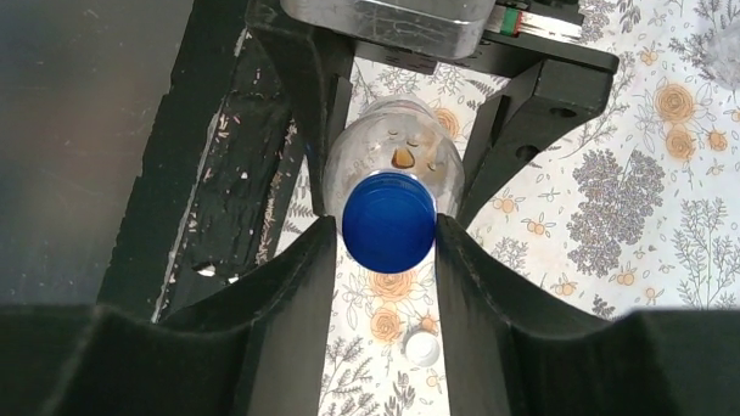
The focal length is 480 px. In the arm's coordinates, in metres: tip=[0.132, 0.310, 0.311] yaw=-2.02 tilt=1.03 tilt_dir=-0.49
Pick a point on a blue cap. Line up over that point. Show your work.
Blue cap: pixel (391, 208)
Where the gripper would land: (385, 226)
Offset right in the image ≈ 0.001 m
Offset up in the image ≈ 0.005 m
Image right, in the arm's axes = (cos(yaw), sin(yaw)) = (cos(-2.02), sin(-2.02)) = (-0.434, -0.901)
Image up, in the arm's axes = (-sin(yaw), cos(yaw)) = (0.901, -0.434)
Move = offset right × image right + offset up × image up = 0.001 × (-0.434, -0.901) + 0.005 × (0.901, -0.434) = (0.004, -0.003) m
Goal = tip + move = (0.132, 0.310) + (0.004, -0.003) = (0.136, 0.307) m
Distance to move = √(0.004² + (-0.003)²) = 0.005 m
Lined up already (within 0.02 m)? 0.005 < 0.02, so yes
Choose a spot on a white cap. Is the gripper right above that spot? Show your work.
White cap: pixel (422, 348)
Where the gripper would land: (385, 226)
Offset right in the image ≈ 0.048 m
Offset up in the image ≈ -0.100 m
Image right, in the arm's axes = (cos(yaw), sin(yaw)) = (cos(-2.02), sin(-2.02)) = (-0.434, -0.901)
Image up, in the arm's axes = (-sin(yaw), cos(yaw)) = (0.901, -0.434)
Move = offset right × image right + offset up × image up = 0.048 × (-0.434, -0.901) + (-0.100) × (0.901, -0.434) = (-0.111, 0.000) m
Goal = tip + move = (0.132, 0.310) + (-0.111, 0.000) = (0.021, 0.310) m
Distance to move = √((-0.111)² + 0.000²) = 0.111 m
Lined up (within 0.02 m)? 0.111 ≥ 0.02, so no
